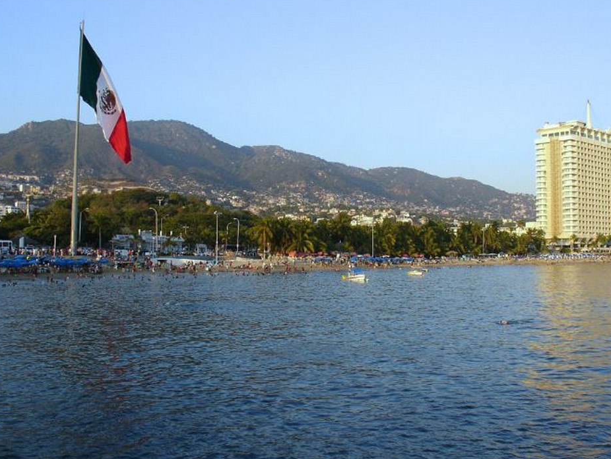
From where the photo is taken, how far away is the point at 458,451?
12811 mm

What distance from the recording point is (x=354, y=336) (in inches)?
1106

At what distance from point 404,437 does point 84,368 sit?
11.6 m

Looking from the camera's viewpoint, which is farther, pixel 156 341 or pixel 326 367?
pixel 156 341

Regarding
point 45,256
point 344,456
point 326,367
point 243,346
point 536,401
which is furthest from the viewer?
point 45,256

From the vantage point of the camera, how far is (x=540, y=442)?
13474 mm

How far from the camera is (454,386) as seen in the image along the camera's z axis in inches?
716

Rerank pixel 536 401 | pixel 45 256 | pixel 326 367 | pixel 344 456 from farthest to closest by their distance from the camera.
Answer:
pixel 45 256 → pixel 326 367 → pixel 536 401 → pixel 344 456

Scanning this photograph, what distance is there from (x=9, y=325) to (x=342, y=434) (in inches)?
879

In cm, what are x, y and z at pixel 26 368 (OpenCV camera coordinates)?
(-915, 456, 2008)

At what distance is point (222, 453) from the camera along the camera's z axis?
12.5 meters

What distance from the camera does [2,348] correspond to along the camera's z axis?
23.5 meters

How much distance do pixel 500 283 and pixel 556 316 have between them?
34.8 meters

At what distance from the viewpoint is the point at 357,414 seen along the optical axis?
15.3 m

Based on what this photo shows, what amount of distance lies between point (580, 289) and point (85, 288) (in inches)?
1828

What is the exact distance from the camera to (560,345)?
25.7 meters

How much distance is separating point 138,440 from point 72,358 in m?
9.86

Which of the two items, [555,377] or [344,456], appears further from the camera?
[555,377]

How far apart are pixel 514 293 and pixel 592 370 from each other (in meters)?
35.5

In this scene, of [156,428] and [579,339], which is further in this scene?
[579,339]

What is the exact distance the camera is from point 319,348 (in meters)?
24.4

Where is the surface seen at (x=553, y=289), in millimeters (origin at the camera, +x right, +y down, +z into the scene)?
(24235, 5905, 60344)

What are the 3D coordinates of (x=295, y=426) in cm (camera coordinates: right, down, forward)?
(-24, 459, 1432)
